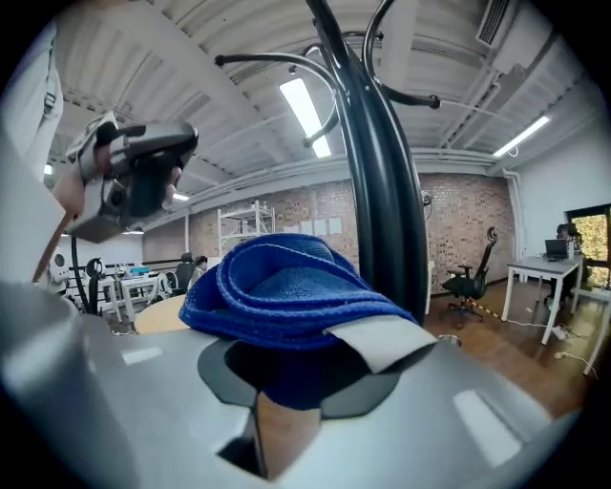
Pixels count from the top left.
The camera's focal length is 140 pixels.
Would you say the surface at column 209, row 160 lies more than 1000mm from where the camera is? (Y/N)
Y.
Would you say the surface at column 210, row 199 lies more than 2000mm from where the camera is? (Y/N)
Y.
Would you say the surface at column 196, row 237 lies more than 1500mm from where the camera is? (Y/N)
Y.
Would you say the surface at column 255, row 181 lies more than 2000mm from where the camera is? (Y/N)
Y.
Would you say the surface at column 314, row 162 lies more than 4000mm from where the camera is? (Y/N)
N.
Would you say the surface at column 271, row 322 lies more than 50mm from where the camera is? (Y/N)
Y.
